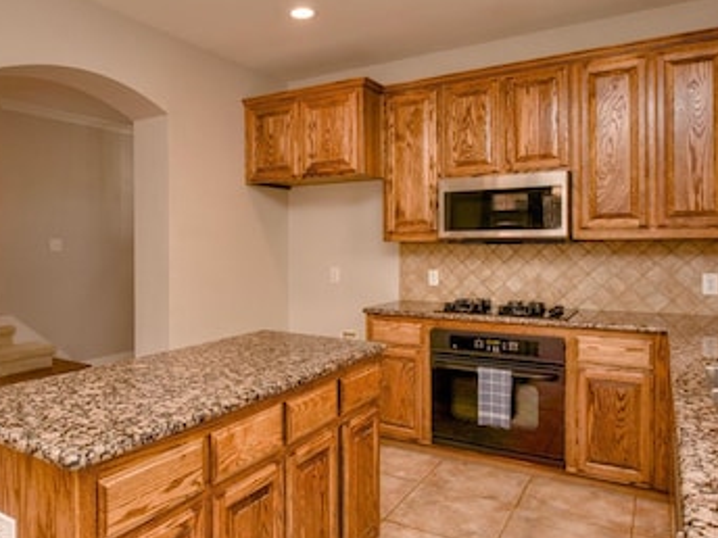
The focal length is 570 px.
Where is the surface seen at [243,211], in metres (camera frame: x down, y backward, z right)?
(-0.44, -4.32, -0.92)

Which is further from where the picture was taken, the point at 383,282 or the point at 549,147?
the point at 383,282

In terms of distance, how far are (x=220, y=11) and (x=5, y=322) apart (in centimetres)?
423

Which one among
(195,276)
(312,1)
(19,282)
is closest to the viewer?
(312,1)

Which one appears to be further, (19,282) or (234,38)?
(19,282)

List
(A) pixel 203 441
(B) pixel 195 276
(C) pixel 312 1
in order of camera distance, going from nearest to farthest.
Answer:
(A) pixel 203 441 < (C) pixel 312 1 < (B) pixel 195 276

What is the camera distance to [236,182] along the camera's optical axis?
167 inches

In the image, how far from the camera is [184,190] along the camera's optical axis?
3749 mm

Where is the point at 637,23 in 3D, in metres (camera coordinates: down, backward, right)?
(-1.48, -3.74, 1.63)

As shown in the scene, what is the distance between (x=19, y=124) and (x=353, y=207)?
3.61 metres

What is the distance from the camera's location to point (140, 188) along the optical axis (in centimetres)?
371

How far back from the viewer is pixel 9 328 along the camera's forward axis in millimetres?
5249

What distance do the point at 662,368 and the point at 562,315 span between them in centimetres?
57

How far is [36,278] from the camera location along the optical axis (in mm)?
5695

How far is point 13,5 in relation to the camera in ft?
8.52

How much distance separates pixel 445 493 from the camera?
126 inches

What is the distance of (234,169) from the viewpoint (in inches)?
166

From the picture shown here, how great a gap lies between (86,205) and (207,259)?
9.75ft

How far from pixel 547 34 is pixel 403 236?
1595 mm

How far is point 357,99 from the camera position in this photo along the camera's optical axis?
3917 mm

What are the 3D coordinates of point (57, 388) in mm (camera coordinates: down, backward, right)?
(351, -1568, -886)

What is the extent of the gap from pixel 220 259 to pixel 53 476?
2.98 meters

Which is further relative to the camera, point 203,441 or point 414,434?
point 414,434
